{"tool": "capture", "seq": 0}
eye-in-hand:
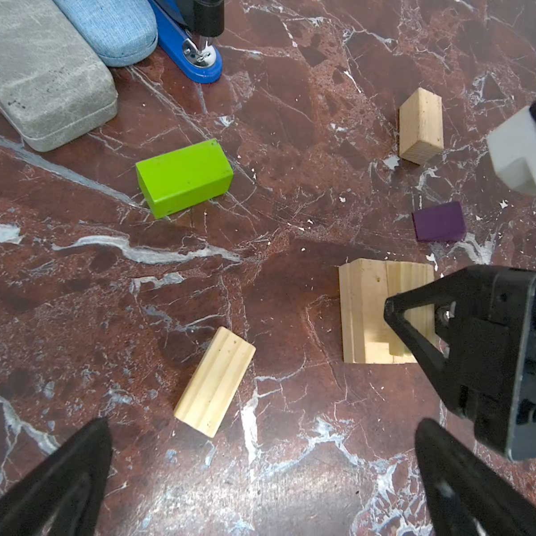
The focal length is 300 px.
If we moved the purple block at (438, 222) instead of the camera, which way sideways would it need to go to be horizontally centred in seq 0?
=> left
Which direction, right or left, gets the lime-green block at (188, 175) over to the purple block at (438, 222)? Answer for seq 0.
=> right
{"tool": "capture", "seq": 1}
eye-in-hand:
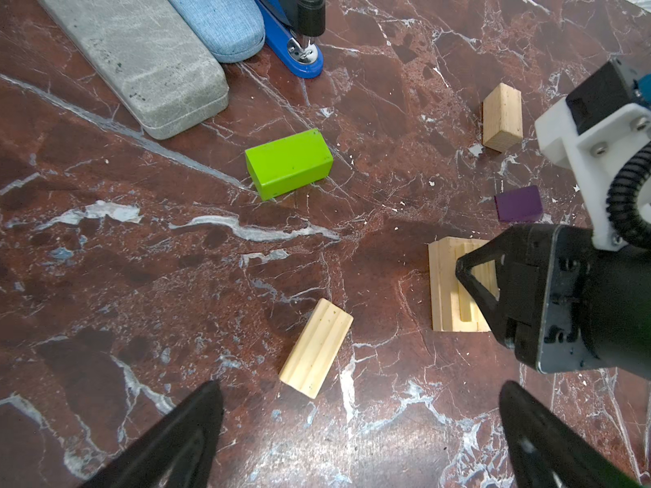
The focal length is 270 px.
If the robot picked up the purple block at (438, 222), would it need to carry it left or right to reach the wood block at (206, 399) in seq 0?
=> left
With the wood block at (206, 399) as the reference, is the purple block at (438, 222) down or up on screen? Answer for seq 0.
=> up
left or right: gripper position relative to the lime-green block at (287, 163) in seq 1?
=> right
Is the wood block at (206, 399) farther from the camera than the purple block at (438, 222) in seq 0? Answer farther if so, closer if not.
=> closer
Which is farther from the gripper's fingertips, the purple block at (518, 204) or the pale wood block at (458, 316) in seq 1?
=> purple block
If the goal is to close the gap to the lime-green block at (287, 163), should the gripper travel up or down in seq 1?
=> up
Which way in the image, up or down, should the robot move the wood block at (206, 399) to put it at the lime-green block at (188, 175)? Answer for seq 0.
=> up
